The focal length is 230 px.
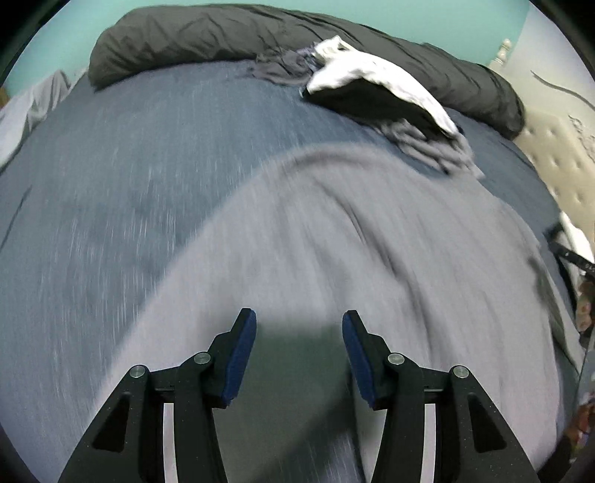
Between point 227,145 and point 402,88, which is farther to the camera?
point 402,88

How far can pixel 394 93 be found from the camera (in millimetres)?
305

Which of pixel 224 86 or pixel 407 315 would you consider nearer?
pixel 407 315

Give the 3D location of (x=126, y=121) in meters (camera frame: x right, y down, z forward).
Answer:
(-0.302, -0.232, 0.267)

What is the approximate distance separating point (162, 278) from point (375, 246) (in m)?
0.191

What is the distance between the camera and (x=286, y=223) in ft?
0.657

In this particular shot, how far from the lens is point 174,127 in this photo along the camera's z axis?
0.877 feet

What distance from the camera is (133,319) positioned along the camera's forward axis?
0.463 feet

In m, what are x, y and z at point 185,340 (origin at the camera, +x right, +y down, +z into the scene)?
(-0.080, 0.061, 0.140)

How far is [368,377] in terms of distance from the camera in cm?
7.3

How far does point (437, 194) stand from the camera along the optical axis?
280 mm

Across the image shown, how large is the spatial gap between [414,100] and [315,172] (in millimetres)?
279

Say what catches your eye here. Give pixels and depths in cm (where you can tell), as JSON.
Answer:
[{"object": "blue bed cover", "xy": [123, 178], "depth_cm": 20.9}, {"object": "beige tufted headboard", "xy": [550, 156]}, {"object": "large light grey garment", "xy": [334, 237], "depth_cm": 20.4}, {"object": "rolled dark grey duvet", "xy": [208, 40]}]

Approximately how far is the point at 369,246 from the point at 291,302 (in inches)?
3.64

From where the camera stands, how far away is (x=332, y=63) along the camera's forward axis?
0.335 m

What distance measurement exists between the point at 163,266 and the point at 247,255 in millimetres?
74

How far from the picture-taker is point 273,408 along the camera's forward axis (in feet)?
0.425

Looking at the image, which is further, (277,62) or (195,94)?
(277,62)
